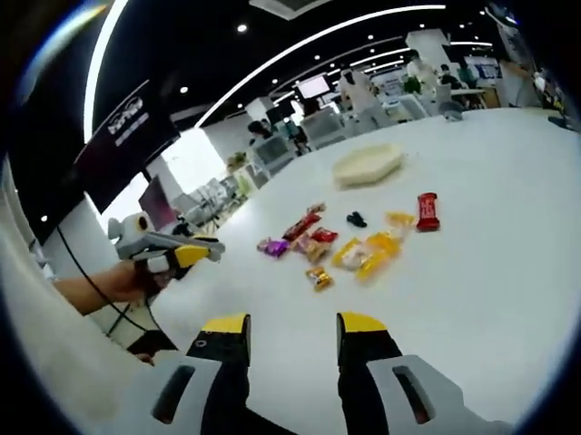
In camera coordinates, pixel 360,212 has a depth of 0.342 metres.
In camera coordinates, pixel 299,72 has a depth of 4.316 metres.
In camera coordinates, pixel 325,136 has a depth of 2.160 metres.
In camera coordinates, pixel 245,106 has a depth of 5.305 metres.
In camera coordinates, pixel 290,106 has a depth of 3.386 metres.
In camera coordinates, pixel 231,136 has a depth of 5.185 metres.
